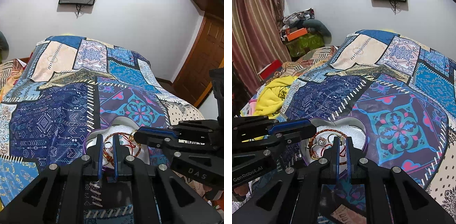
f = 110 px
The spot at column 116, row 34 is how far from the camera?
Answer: Approximately 1104 mm
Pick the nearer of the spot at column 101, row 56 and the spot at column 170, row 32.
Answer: The spot at column 101, row 56
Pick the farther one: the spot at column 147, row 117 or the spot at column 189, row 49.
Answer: The spot at column 189, row 49
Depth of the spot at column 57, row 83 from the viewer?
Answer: Approximately 262 mm
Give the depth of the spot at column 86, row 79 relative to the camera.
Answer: Approximately 255 mm
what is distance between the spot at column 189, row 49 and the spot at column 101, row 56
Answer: Approximately 2007 mm
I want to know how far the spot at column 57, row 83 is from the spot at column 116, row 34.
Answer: Approximately 1264 mm
